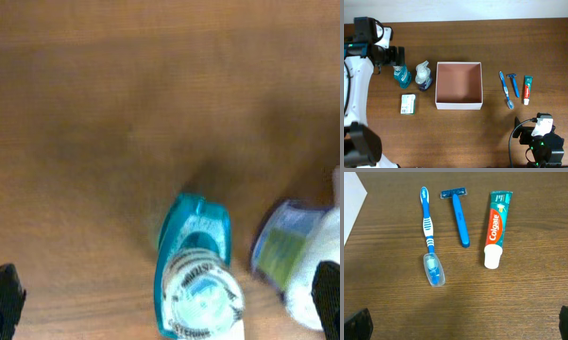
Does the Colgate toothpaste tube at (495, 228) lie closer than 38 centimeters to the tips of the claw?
Yes
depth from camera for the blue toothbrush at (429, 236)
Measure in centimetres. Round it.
25
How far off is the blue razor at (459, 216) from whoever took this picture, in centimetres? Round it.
26
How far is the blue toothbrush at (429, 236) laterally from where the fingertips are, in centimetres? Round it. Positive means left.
+4
